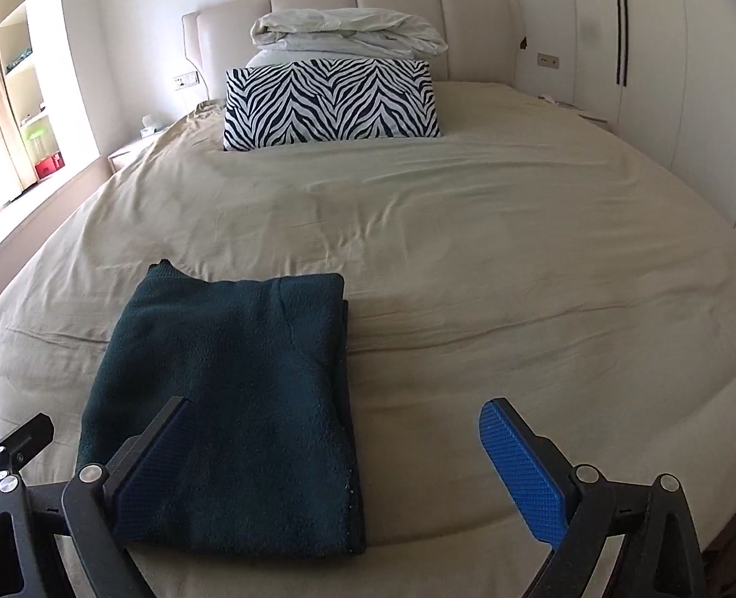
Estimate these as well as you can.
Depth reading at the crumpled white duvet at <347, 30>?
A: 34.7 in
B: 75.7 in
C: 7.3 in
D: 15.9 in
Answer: A
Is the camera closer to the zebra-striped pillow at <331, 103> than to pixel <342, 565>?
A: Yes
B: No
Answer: B
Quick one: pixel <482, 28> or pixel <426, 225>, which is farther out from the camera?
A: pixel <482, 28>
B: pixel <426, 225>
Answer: A
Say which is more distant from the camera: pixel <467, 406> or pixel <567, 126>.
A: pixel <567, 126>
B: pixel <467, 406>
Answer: A
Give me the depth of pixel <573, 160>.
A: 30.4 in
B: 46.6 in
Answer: A
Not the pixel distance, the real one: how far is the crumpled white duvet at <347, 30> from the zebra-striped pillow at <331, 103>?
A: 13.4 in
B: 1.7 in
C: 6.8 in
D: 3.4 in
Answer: A
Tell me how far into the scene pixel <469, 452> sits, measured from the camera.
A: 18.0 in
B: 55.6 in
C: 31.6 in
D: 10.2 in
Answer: D
